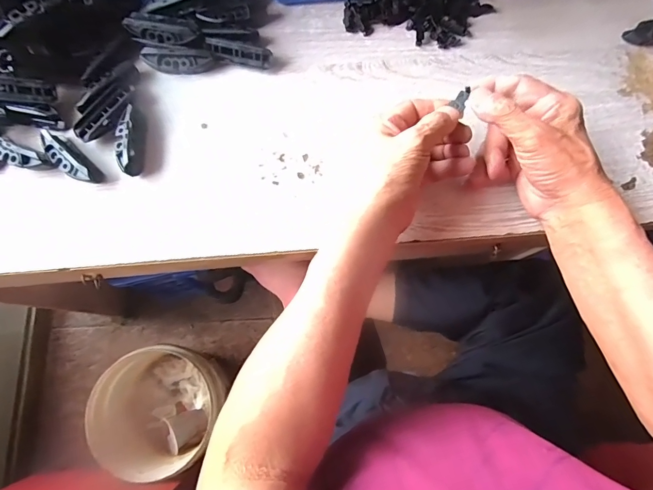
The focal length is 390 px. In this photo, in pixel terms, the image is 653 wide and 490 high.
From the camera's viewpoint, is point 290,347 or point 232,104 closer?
point 290,347

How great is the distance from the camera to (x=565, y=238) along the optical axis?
0.312 m

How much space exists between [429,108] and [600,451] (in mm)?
448

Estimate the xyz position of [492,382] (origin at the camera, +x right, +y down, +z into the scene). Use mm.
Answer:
(220, 183, 513)

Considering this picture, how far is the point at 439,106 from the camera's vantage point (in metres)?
0.339

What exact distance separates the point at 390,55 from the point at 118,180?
1.018ft

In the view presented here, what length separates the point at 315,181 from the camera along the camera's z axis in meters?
0.382

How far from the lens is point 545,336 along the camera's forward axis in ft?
1.664

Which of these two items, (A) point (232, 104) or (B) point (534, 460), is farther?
(A) point (232, 104)

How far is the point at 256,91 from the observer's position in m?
0.401

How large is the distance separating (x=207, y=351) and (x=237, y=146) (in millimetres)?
814

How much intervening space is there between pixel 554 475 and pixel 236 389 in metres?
0.234

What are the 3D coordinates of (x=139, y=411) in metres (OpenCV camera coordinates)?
(-0.438, 0.390, 0.905)

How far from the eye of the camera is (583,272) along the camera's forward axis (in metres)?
0.308

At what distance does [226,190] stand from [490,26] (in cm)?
34.4

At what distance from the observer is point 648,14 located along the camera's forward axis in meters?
0.433

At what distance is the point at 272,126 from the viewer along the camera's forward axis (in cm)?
39.4

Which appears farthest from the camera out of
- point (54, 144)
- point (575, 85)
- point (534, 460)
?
point (575, 85)

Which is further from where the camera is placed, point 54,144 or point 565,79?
point 565,79

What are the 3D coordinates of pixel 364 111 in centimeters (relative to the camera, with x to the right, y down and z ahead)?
(4.0, -14.0, 40.3)

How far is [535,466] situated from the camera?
0.889 ft

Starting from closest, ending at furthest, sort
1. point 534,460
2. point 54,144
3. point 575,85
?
point 534,460 < point 54,144 < point 575,85

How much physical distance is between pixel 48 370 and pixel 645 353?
4.183 ft
